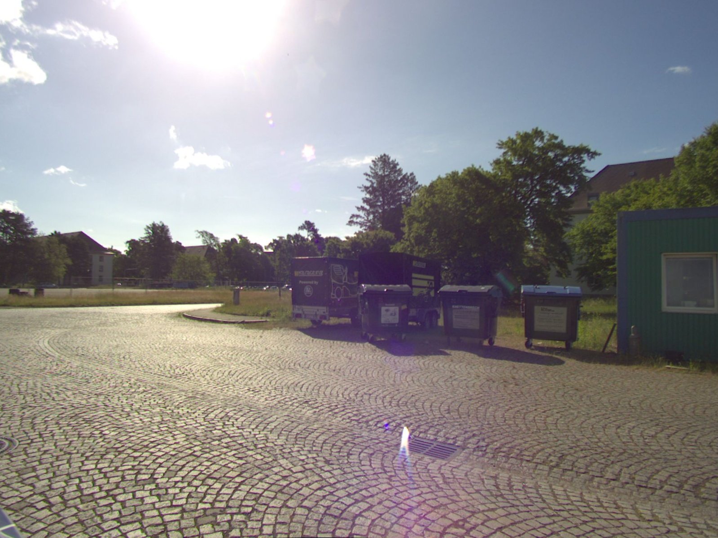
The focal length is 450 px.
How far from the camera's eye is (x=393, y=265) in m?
13.6

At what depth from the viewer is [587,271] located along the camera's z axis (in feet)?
172

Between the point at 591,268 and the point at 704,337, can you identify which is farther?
the point at 591,268

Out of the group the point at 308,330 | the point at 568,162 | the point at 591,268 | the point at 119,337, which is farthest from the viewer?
the point at 591,268

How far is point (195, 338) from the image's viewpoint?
11790mm

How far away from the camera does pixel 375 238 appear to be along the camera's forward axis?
77.7 metres

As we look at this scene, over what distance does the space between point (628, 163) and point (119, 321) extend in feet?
233

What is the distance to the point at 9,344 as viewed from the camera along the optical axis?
32.4ft

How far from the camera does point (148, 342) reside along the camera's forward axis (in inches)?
424

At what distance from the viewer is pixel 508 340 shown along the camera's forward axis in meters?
12.1

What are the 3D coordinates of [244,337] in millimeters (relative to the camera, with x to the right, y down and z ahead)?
(-3167, 1833, 12118)

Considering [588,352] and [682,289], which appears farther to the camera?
[682,289]

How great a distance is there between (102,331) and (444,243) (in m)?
22.1

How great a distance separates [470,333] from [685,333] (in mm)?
4037

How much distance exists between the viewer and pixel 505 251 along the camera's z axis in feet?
99.5

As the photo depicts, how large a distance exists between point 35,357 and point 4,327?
23.5ft

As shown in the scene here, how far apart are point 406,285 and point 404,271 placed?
1.81m

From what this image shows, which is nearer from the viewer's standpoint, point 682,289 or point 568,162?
point 682,289

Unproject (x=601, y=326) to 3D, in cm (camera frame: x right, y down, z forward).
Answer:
(644, 149, 1250)

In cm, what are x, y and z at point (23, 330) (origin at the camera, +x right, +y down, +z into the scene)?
(-1035, 185, 1307)

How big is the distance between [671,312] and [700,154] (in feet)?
87.4

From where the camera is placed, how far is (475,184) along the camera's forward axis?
3273cm

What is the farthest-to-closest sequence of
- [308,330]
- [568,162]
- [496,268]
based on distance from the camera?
[568,162] → [496,268] → [308,330]
